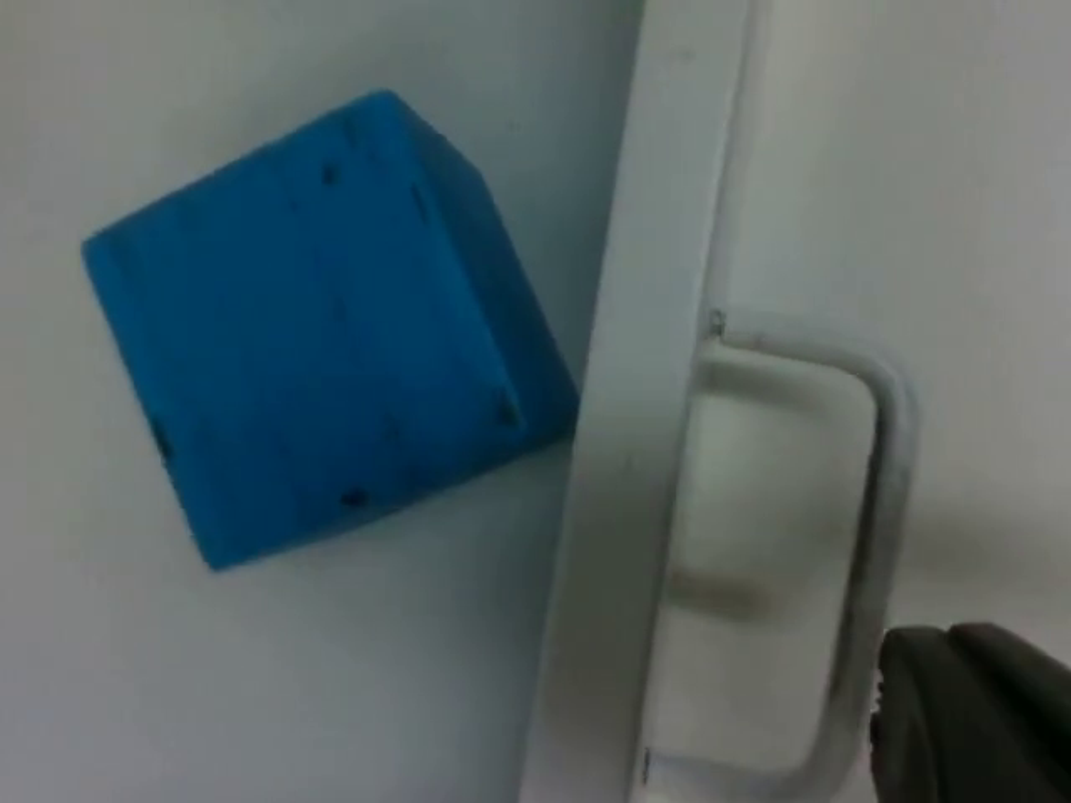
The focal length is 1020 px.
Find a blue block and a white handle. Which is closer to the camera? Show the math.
Blue block: at (320, 404), depth ≈ 14.5 cm
White handle: at (879, 504), depth ≈ 16.8 cm
Compare the depths: 14.5 < 16.8
Closer to the camera: blue block
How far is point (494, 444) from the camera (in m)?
0.14
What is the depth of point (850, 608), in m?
0.17
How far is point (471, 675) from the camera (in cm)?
18.9
